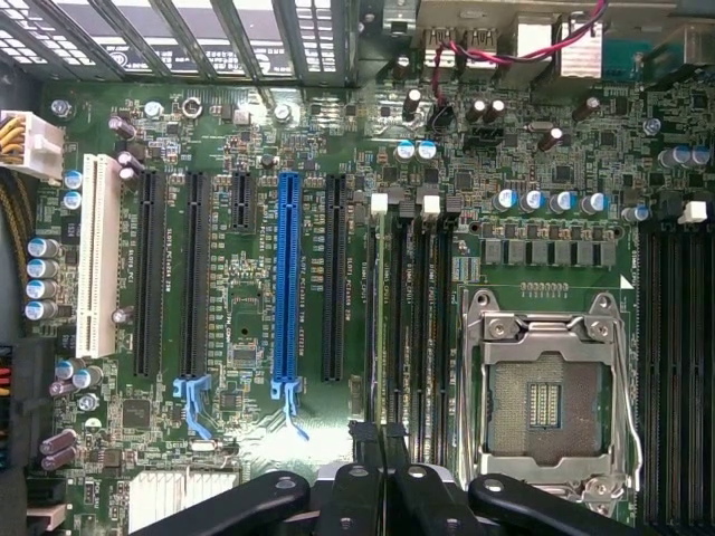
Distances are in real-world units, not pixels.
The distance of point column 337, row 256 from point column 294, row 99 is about 76 millimetres.
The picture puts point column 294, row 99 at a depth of 204 millimetres.
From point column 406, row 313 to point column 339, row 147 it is 82 millimetres.
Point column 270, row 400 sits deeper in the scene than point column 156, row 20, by 42 millimetres.
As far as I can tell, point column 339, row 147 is 203 millimetres from the camera.
